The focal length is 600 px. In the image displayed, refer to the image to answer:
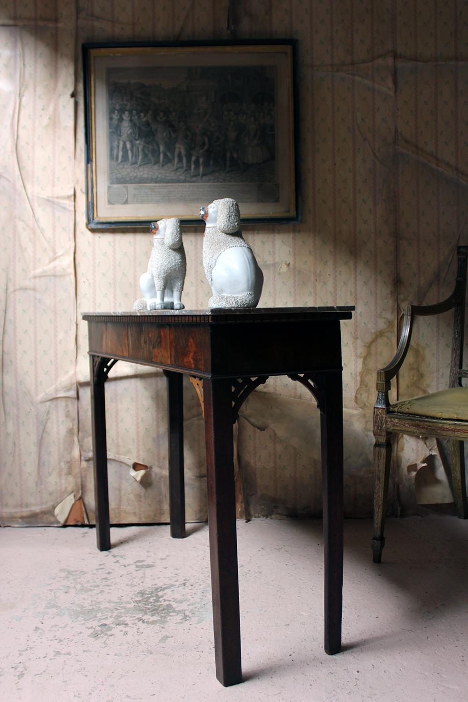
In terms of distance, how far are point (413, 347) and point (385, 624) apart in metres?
1.34

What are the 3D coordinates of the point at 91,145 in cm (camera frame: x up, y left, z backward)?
(94, 65, -276)

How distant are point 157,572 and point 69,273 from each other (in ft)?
4.60

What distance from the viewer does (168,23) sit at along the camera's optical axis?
9.00ft

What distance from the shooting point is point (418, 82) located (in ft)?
9.09

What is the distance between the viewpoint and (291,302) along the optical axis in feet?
9.28

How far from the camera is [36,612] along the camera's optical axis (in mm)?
2010

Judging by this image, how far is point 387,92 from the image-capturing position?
276 centimetres

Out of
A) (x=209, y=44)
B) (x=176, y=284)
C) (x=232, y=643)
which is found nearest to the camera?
(x=232, y=643)

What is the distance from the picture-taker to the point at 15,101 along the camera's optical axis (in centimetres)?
278

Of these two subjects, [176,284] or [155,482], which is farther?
[155,482]

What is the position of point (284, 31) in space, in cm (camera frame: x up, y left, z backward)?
(145, -23, -275)

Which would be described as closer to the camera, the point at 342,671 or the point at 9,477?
the point at 342,671

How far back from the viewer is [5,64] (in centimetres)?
277

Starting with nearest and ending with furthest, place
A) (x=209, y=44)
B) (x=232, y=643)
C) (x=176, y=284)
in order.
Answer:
1. (x=232, y=643)
2. (x=176, y=284)
3. (x=209, y=44)

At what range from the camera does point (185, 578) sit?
226 cm

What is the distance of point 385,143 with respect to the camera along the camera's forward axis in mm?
2783

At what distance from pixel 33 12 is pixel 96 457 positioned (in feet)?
6.65

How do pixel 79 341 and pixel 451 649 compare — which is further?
pixel 79 341

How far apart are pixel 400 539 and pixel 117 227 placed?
1.88 m

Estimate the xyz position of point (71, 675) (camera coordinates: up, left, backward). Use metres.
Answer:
(-0.88, 0.44, -1.65)

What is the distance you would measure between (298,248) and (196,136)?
27.1 inches

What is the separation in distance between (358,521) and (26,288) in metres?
1.90
